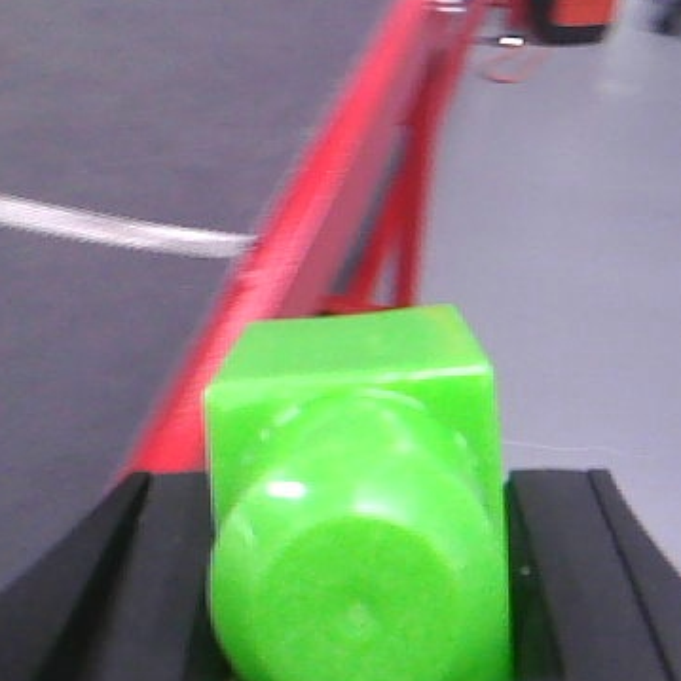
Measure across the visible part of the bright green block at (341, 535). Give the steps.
True size ~ 3.0 cm
Edges: (213, 539), (507, 531)
Apparent size = sqrt((507 - 213)**2 + (539 - 531)**2) = 294 px
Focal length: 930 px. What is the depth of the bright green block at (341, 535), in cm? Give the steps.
Distance = focal length * true size / apparent size = 930 * 3.0 / 294 = 9.5 cm
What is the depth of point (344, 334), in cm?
12.0
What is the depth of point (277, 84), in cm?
83.0
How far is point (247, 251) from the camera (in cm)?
64.5
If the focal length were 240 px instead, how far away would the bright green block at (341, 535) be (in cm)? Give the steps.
Distance = focal length * true size / apparent size = 240 * 3.0 / 294 = 2.4 cm
